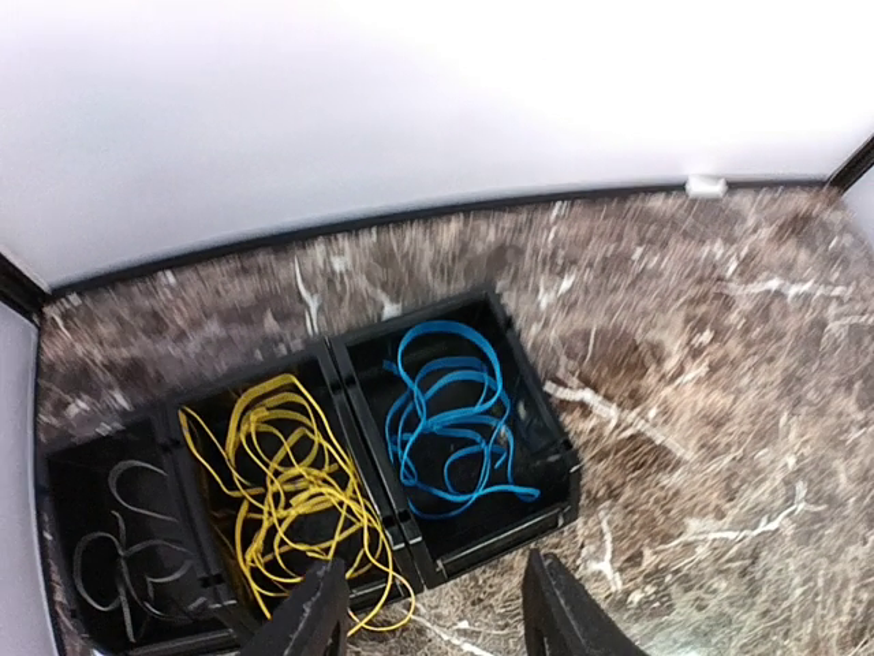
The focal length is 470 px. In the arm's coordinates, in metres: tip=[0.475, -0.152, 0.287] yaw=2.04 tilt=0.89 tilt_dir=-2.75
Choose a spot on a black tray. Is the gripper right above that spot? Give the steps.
Black tray: at (439, 559)
Going straight down, the gripper lands at: (406, 559)
Error right in the image: about 0.022 m
Error up in the image: about -0.001 m
Image right, in the arm's axes = (cos(yaw), sin(yaw)) = (cos(2.04), sin(2.04)) = (-0.452, 0.892)
Image up, in the arm's axes = (-sin(yaw), cos(yaw)) = (-0.892, -0.452)
Move = error right * image right + error up * image up = 0.022 * (-0.452, 0.892) + (-0.001) * (-0.892, -0.452) = (-0.009, 0.020) m
New position = tip + move = (0.475, -0.152) + (-0.009, 0.020) = (0.466, -0.132) m
Distance to move = sqrt((-0.009)^2 + 0.020^2) = 0.022 m
Lined up (within 0.02 m)? 0.022 >= 0.02, so no
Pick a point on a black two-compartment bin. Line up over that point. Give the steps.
Black two-compartment bin: at (141, 595)
Going straight down, the gripper lands at: (406, 559)
Error right in the image: about -0.206 m
Error up in the image: about -0.050 m
Image right, in the arm's axes = (cos(yaw), sin(yaw)) = (cos(2.04), sin(2.04)) = (-0.452, 0.892)
Image up, in the arm's axes = (-sin(yaw), cos(yaw)) = (-0.892, -0.452)
Move = error right * image right + error up * image up = -0.206 * (-0.452, 0.892) + (-0.050) * (-0.892, -0.452) = (0.138, -0.161) m
New position = tip + move = (0.475, -0.152) + (0.138, -0.161) = (0.613, -0.313) m
Distance to move = sqrt(0.138^2 + (-0.161)^2) = 0.212 m
Already lined up (within 0.02 m)? 0.212 >= 0.02, so no
